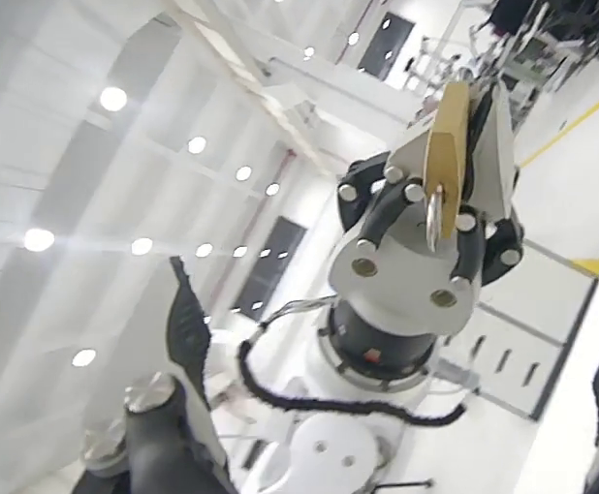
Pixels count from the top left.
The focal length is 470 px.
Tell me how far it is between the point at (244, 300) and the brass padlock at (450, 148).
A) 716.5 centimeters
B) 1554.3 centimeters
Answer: A
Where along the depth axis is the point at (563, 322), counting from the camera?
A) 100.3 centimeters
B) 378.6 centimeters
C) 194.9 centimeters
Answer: C
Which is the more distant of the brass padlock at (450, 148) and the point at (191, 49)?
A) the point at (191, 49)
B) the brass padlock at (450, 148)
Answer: A
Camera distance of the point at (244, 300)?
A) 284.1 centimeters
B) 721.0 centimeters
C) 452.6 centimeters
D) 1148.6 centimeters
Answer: B
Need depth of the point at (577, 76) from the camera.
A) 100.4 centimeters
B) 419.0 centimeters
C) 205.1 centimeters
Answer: B
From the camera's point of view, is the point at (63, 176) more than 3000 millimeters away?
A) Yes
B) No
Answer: A
